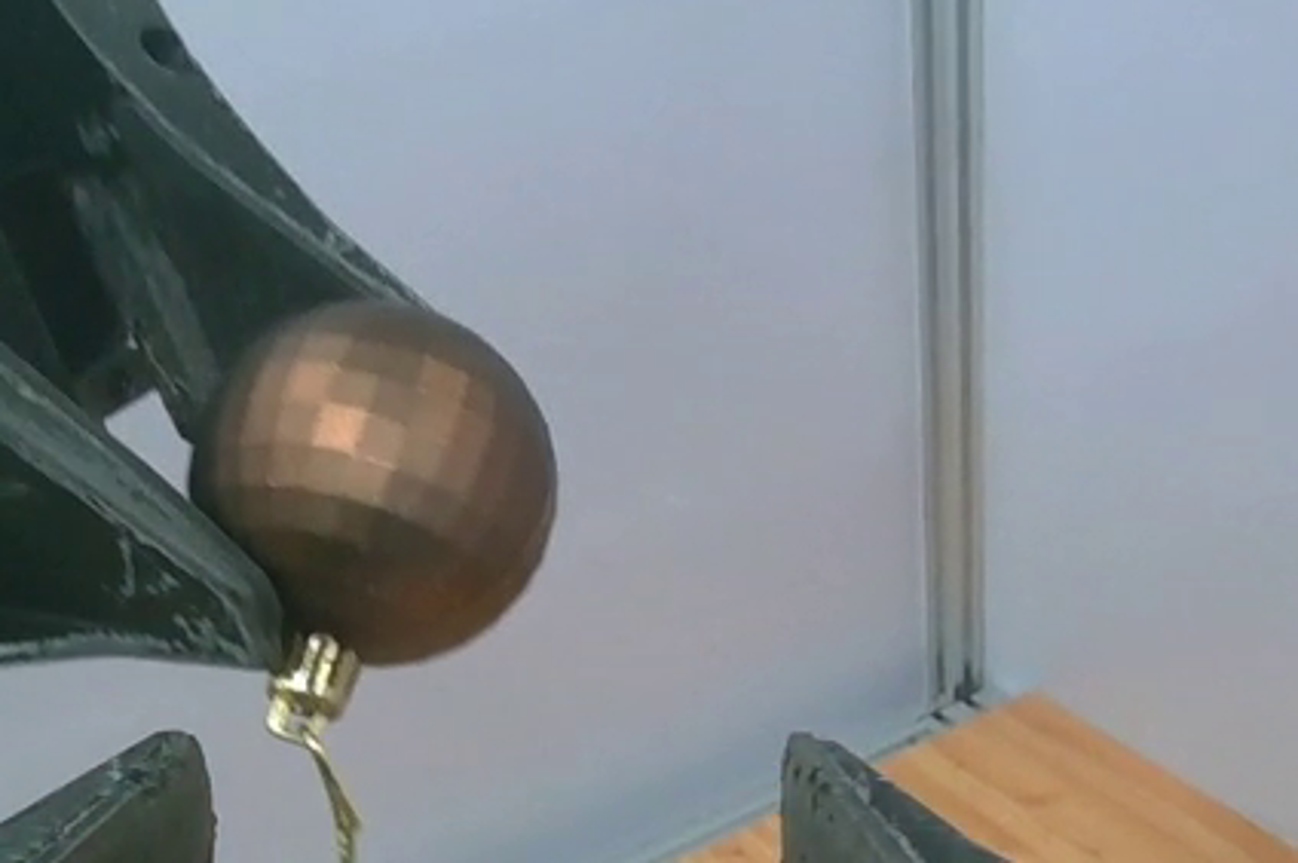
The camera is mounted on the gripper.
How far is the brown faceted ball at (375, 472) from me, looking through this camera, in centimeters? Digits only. 15.2
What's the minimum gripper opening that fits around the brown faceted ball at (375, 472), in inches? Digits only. 1.5
